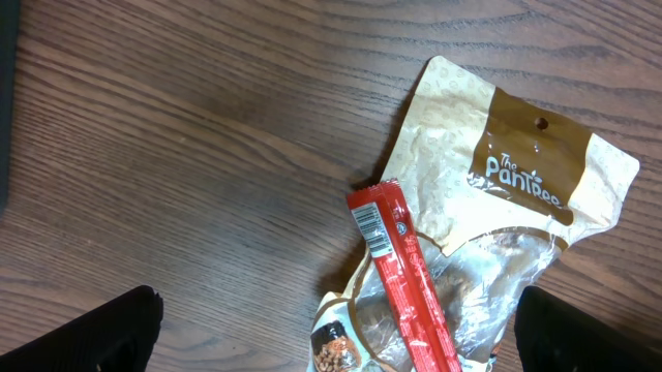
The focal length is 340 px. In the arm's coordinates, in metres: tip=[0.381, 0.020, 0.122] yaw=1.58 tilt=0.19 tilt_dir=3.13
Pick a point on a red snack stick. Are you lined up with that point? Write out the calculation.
Red snack stick: pixel (378, 205)
Going straight down, the gripper lands at: (329, 187)
Error right in the image ≈ 0.029 m
Error up in the image ≈ -0.005 m
Image right, in the arm's axes = (cos(yaw), sin(yaw)) = (cos(1.58), sin(1.58)) = (-0.009, 1.000)
Image up, in the arm's axes = (-sin(yaw), cos(yaw)) = (-1.000, -0.009)
Move = error right * image right + error up * image up = 0.029 * (-0.009, 1.000) + (-0.005) * (-1.000, -0.009) = (0.005, 0.029) m
Goal = tip + move = (0.381, 0.020) + (0.005, 0.029) = (0.386, 0.049) m
Length of the move = sqrt(0.005^2 + 0.029^2) = 0.029 m
Lined up (within 0.02 m)? 0.029 >= 0.02, so no
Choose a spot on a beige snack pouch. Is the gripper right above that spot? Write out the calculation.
Beige snack pouch: pixel (515, 181)
Going straight down, the gripper lands at: (329, 187)
Error right in the image ≈ 0.107 m
Error up in the image ≈ 0.011 m
Image right, in the arm's axes = (cos(yaw), sin(yaw)) = (cos(1.58), sin(1.58)) = (-0.009, 1.000)
Image up, in the arm's axes = (-sin(yaw), cos(yaw)) = (-1.000, -0.009)
Move = error right * image right + error up * image up = 0.107 * (-0.009, 1.000) + 0.011 * (-1.000, -0.009) = (-0.012, 0.107) m
Goal = tip + move = (0.381, 0.020) + (-0.012, 0.107) = (0.369, 0.127) m
Length of the move = sqrt((-0.012)^2 + 0.107^2) = 0.108 m
Lined up (within 0.02 m)? 0.108 >= 0.02, so no
